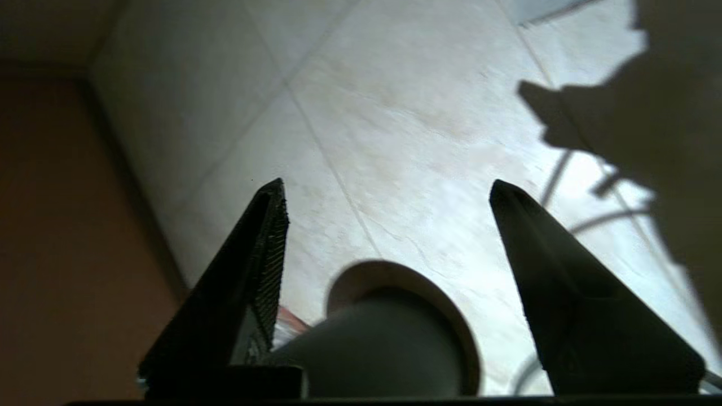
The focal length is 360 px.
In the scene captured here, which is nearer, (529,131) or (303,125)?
(529,131)

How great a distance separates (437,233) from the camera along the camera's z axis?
1.565 feet

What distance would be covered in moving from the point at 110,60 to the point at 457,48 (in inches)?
40.21

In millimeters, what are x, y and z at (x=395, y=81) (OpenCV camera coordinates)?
(44, -159, 471)

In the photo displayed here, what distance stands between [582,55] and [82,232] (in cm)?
102.6

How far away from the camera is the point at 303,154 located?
2.011 feet

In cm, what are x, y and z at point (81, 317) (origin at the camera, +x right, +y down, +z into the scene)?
(-60.2, 24.4, 77.4)

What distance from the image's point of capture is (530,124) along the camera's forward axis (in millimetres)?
380

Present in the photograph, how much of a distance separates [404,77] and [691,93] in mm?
283

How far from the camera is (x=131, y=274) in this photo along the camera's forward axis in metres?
0.88

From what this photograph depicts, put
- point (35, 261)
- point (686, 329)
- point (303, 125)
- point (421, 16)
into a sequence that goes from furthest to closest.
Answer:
point (35, 261)
point (303, 125)
point (421, 16)
point (686, 329)

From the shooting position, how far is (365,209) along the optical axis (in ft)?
1.80

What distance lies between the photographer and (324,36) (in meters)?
0.53

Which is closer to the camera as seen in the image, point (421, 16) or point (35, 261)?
point (421, 16)

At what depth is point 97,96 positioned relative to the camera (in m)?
1.03

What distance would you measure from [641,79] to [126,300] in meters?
1.02

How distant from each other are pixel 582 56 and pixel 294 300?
2.003ft

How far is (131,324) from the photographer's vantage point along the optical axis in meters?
0.83

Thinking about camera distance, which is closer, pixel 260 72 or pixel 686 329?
pixel 686 329

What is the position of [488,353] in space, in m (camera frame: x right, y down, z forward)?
(0.166, 0.195, 0.472)

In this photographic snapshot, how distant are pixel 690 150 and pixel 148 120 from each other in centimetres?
106.1

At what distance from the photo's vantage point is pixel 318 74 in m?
0.55

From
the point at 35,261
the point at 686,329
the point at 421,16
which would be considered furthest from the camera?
the point at 35,261
